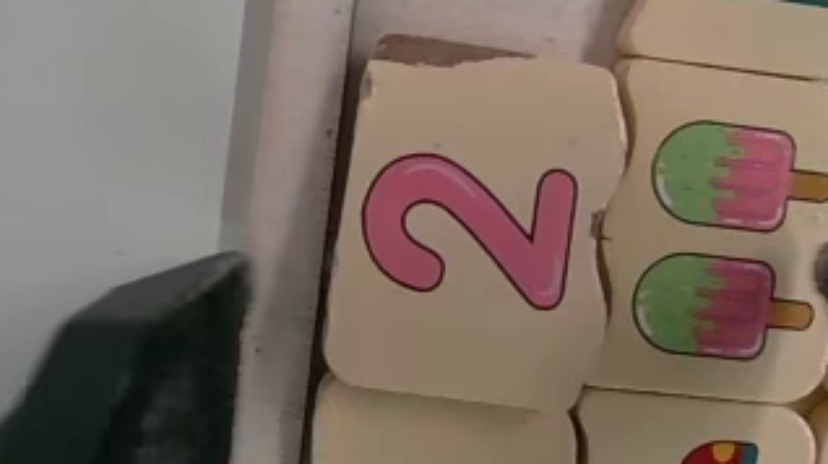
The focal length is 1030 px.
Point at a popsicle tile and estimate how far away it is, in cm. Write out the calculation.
Pixel: (725, 241)
Edges: (712, 396), (743, 74)
Apparent size = sqrt((743 - 712)^2 + (396 - 74)^2) = 323 px
Physical size ≈ 3.5 cm
Depth = focal length * physical size / apparent size = 1030 * 3.5 / 323 = 11.2 cm
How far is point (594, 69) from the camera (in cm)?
10.6
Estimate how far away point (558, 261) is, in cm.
10.4
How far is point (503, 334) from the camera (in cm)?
10.4
